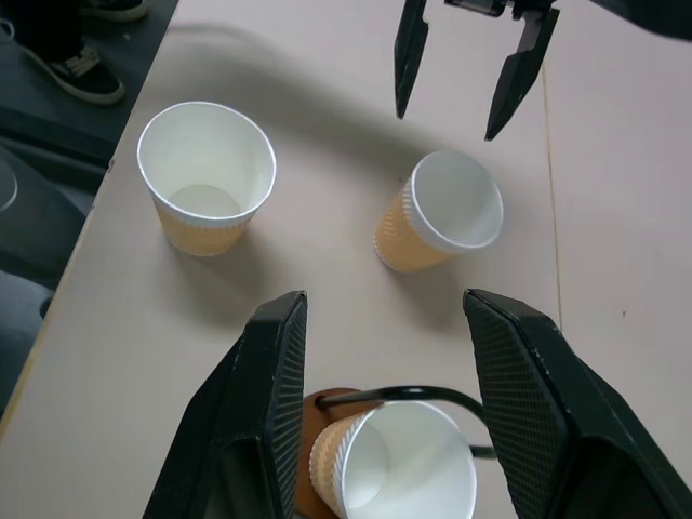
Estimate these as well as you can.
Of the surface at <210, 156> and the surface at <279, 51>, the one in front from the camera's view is the surface at <210, 156>.
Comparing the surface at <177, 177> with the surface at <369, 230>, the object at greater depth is the surface at <369, 230>.
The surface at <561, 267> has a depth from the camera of 41.7 centimeters.
